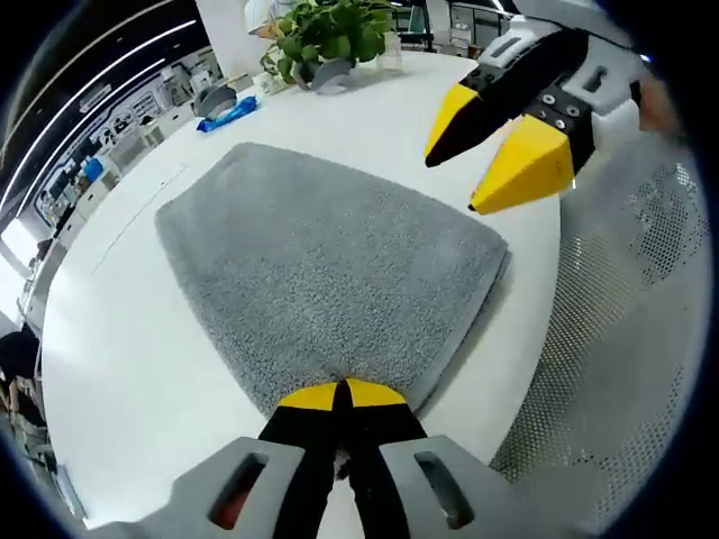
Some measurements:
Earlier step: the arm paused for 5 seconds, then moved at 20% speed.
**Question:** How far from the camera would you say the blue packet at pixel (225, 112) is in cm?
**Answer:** 43.9 cm

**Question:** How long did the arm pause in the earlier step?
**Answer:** 5 seconds

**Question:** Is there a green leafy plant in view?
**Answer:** Yes, at the top

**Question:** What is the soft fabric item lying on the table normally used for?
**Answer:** Drying or wiping things

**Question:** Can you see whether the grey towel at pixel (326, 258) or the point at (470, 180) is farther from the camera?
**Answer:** The point at (470, 180)

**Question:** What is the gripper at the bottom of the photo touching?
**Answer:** The grey cloth

